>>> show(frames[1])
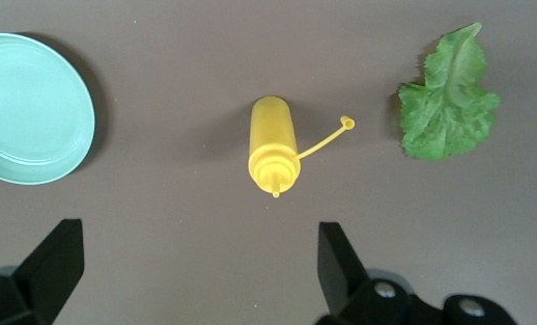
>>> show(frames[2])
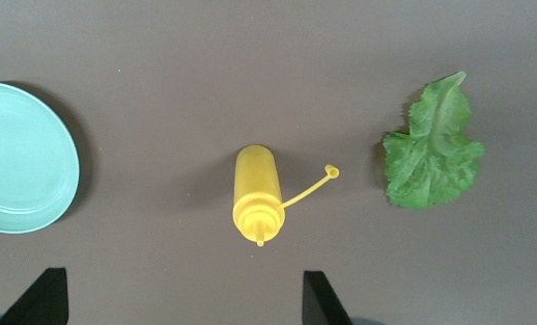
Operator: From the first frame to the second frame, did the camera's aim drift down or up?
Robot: Up.
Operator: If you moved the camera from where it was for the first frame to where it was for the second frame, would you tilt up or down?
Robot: Up.
